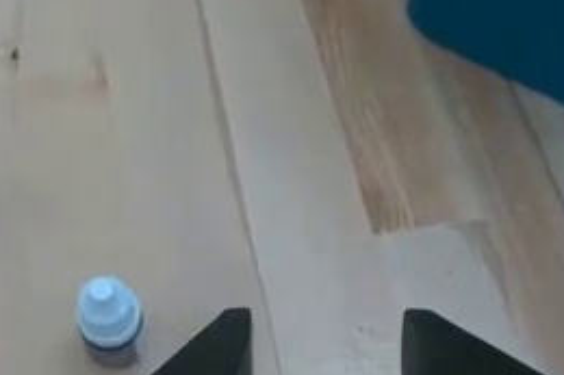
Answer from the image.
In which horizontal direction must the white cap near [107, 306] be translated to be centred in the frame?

right

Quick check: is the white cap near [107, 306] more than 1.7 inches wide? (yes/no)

no

